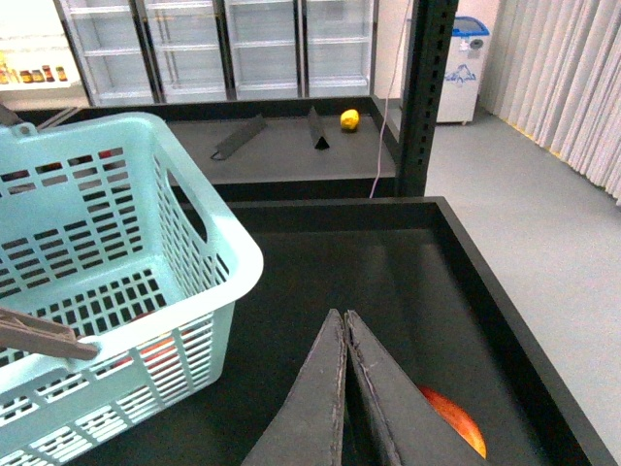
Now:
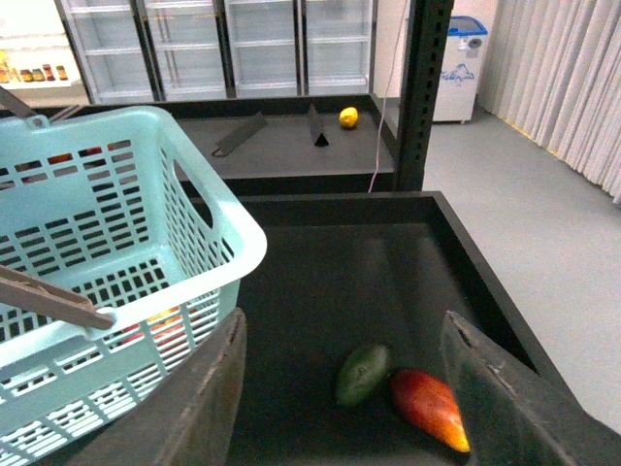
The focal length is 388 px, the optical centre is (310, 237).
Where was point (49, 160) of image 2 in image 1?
[38, 169]
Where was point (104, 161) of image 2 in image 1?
[95, 170]
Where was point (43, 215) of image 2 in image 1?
[31, 225]
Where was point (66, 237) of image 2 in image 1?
[56, 248]
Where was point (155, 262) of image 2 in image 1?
[149, 273]
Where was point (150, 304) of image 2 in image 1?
[138, 331]
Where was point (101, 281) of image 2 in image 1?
[93, 292]
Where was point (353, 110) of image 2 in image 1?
[354, 112]
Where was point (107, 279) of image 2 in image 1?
[99, 290]
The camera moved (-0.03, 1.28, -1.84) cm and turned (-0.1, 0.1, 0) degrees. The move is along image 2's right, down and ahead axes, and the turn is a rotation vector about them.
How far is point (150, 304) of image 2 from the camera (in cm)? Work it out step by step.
Same point in image 1: (138, 331)
Lens distortion: small
Corrected for the turn = (138, 331) rotated by (0.1, -0.1, 0) degrees = (137, 330)
Parallax in y = 330 - 304 = 26 px
Pixels from centre = 330 - 237 = 93 px
Depth = (focal length × move down - pixels from centre × move ahead) / parallax = (388 × 1.28 - 93 × (-1.84)) / 26 = (496.64 - (-171.12)) / 26 = 667.76 / 26 = 25.7 cm
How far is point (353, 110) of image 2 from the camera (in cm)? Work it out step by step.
Same point in image 1: (354, 112)
Lens distortion: small
Corrected for the turn = (354, 112) rotated by (0.1, -0.1, 0) degrees = (353, 111)
Parallax in y = 111 - 110 = 1 px, too small to triangulate
Depth ≈ 142.5 cm
